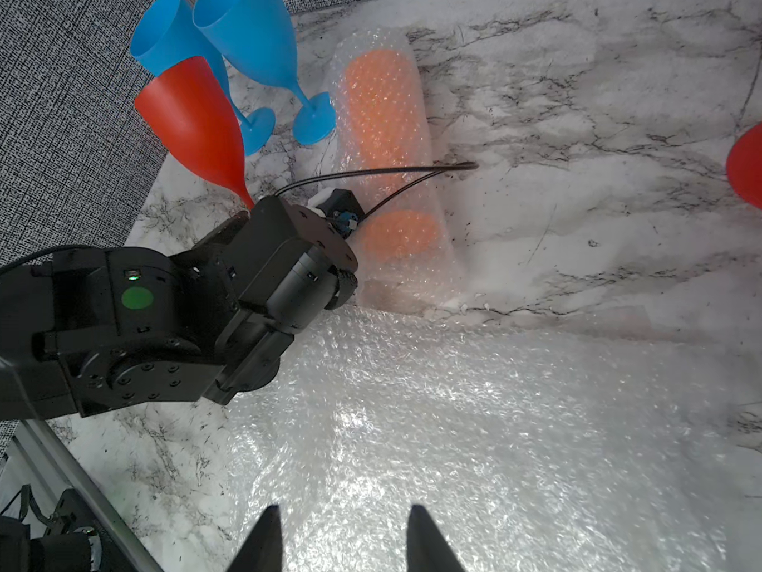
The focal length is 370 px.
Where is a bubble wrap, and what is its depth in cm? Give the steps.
Pixel: (552, 443)
Opposite edges: (232, 482), (714, 484)
Span in pixels = sqrt((714 - 232)**2 + (484 - 482)**2) = 482 px
Physical span ~ 38.1 cm
Distance from the camera = focal length * physical span / span in pixels = 370 * 38.1 / 482 = 29.2 cm
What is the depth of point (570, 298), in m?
0.29
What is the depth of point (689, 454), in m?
0.23
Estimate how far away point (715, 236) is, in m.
0.26
